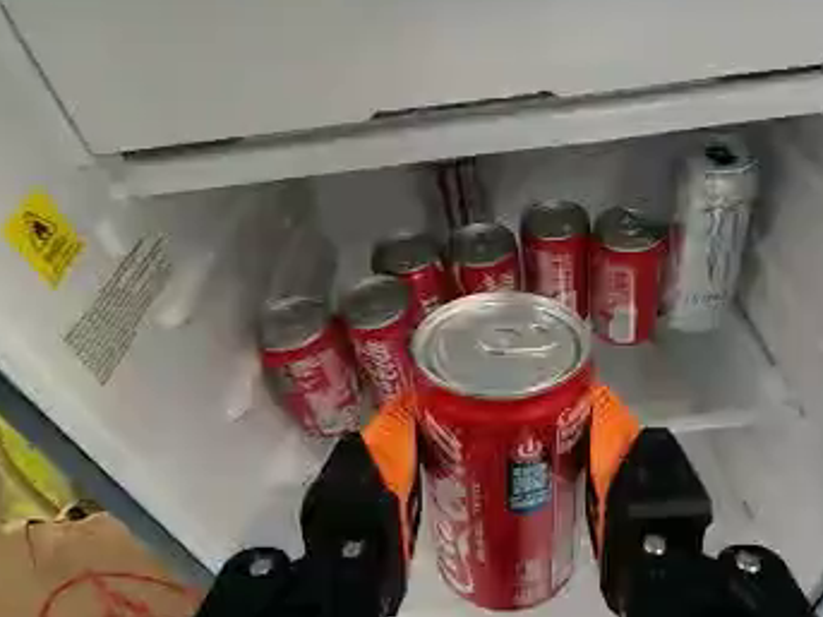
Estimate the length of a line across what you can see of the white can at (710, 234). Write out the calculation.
Physical span ~ 5.1 cm
Endpoints: (675, 229), (746, 239)
Span in the image = sqrt((746 - 675)**2 + (239 - 229)**2) = 72 px
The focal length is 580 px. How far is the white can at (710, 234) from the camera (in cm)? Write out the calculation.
Depth = focal length * physical span / span in the image = 580 * 5.1 / 72 = 41.1 cm
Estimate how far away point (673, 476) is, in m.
0.14
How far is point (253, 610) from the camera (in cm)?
11.4
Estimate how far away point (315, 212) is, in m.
0.56
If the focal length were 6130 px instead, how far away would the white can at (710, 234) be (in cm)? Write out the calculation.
Depth = focal length * physical span / span in the image = 6130 * 5.1 / 72 = 434.2 cm
